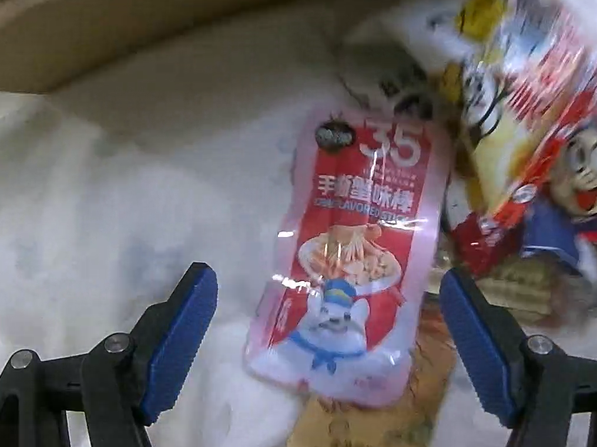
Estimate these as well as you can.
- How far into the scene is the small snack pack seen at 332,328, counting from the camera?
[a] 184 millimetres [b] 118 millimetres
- [b] 118 millimetres
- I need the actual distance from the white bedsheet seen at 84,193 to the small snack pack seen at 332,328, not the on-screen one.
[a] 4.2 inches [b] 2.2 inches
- [a] 4.2 inches
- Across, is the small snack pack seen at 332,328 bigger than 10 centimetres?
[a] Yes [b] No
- [b] No
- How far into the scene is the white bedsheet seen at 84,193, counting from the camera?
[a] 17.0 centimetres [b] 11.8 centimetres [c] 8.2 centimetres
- [b] 11.8 centimetres
